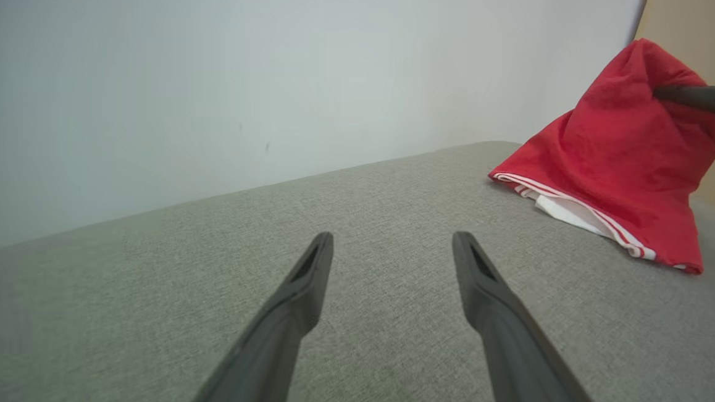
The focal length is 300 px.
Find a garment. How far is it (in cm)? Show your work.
Pixel: (617, 152)
Opposite edges: (590, 231), (690, 69)
Apparent span = √((690 - 590)² + (231 - 69)²) = 190 px
Real span ≈ 18.0 cm
Distance = focal length × real span / apparent span = 300 × 18.0 / 190 = 28.4 cm
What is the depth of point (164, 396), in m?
0.118
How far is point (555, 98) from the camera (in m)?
0.860
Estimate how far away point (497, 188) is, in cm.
36.2
